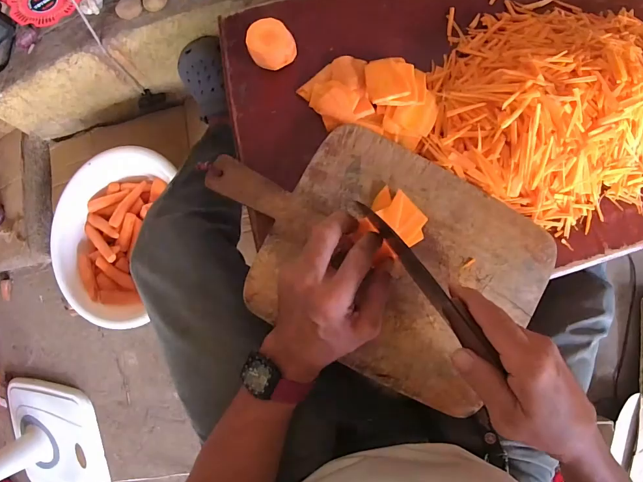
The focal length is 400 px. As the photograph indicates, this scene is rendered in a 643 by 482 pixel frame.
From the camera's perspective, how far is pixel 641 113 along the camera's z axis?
0.35 m

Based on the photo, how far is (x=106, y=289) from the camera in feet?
2.59

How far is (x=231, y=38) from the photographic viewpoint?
1.542 ft

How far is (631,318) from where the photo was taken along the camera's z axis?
31.63 inches

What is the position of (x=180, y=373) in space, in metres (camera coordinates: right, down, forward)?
(-0.169, 0.151, 0.428)

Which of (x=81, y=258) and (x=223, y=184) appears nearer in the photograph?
(x=223, y=184)

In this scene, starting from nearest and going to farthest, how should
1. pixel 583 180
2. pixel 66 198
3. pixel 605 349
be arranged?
pixel 583 180 < pixel 66 198 < pixel 605 349

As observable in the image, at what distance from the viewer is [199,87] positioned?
73.0cm

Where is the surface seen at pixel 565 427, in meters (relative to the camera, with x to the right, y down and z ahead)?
(0.177, 0.138, 0.229)

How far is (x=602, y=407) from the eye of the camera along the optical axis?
0.79m

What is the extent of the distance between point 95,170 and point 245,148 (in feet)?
1.70

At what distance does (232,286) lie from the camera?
1.538 ft

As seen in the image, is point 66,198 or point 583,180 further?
point 66,198

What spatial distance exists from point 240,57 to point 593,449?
57.2cm

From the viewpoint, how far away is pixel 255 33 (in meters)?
0.41

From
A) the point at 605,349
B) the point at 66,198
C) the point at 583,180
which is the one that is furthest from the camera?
the point at 605,349

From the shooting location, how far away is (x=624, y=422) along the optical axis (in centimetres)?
72.9

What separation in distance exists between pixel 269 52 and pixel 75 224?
63.6 centimetres

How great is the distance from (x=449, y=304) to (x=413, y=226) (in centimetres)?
13.0

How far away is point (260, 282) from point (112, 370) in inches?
28.24

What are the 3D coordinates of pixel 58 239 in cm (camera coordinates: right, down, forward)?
(-58.9, -1.3, 74.7)

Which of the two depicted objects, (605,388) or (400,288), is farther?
(605,388)

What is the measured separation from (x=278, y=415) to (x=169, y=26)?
65.7 cm
